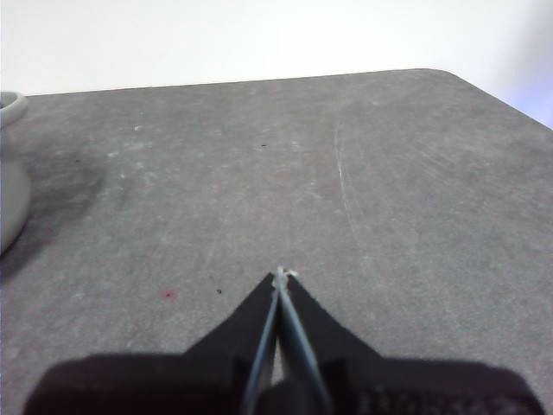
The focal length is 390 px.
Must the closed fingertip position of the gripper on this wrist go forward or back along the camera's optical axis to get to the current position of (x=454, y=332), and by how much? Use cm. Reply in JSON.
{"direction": "forward", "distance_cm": 13.0}

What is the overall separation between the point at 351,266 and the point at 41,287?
9.29 inches

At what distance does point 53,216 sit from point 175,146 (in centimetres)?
17.3

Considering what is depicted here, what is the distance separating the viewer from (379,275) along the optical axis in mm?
297

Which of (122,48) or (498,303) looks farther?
(122,48)

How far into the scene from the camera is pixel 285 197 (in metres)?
0.391

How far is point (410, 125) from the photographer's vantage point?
0.535m

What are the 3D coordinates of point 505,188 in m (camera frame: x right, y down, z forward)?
(0.224, -0.018, 0.396)

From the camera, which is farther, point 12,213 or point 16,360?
point 12,213

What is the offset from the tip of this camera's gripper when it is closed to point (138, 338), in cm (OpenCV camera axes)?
(-9.5, 5.6, 13.2)

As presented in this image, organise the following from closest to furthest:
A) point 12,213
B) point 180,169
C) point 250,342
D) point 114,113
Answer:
point 250,342, point 12,213, point 180,169, point 114,113

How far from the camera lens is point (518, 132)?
507mm

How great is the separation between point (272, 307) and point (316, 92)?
0.618m

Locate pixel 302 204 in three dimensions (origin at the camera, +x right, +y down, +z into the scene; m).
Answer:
(0.019, -0.002, 0.380)

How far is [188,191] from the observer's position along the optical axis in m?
0.404

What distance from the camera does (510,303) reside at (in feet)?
0.895

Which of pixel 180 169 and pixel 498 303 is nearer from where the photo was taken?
pixel 498 303

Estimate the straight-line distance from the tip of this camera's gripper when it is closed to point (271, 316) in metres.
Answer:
0.023

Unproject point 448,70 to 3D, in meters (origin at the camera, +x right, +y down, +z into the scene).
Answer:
(0.321, -0.264, 0.761)

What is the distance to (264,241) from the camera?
1.094 feet

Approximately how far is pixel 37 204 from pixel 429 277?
1.215ft

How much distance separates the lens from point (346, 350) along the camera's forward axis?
8.2 centimetres

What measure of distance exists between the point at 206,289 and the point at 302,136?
28.7cm

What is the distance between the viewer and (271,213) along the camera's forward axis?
370 millimetres

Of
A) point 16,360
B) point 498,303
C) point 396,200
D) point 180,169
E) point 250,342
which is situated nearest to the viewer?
point 250,342

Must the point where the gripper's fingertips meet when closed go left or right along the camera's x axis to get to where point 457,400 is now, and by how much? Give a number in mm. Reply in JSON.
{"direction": "right", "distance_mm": 23}

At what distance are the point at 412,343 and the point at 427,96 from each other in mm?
495
